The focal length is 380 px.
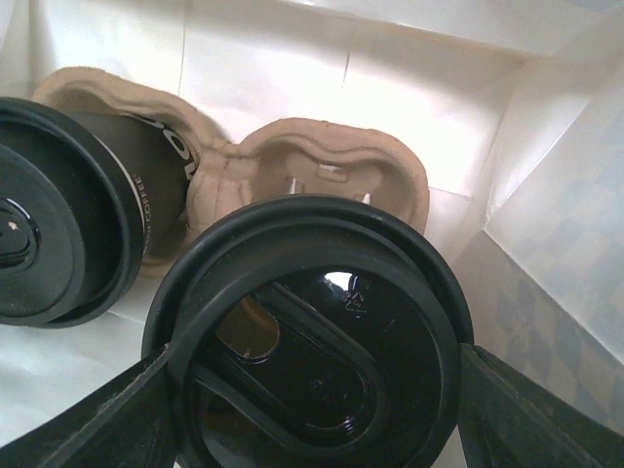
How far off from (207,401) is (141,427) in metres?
0.02

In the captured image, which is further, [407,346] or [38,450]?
[407,346]

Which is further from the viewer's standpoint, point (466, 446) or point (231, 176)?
point (231, 176)

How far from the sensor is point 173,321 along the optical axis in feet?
0.32

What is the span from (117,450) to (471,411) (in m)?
0.08

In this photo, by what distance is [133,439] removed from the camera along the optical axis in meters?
0.07

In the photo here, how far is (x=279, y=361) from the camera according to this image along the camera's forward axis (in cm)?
9.2

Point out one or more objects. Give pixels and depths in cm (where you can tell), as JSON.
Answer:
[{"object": "lidded cup", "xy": [317, 331], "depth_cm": 8.7}, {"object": "pulp carrier", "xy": [322, 161]}]

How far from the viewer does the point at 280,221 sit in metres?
0.10

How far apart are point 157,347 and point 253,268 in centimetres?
3.8

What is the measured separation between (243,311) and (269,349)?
0.01 metres

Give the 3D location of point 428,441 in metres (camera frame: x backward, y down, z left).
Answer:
(-0.093, 0.051, -0.030)

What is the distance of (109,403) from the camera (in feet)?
0.22

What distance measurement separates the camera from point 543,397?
67 mm

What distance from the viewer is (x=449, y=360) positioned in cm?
9.1

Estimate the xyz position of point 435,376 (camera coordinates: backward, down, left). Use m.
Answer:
(-0.092, 0.034, -0.031)

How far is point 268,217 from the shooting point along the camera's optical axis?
9.7 centimetres

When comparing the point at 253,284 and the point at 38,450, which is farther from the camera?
the point at 253,284
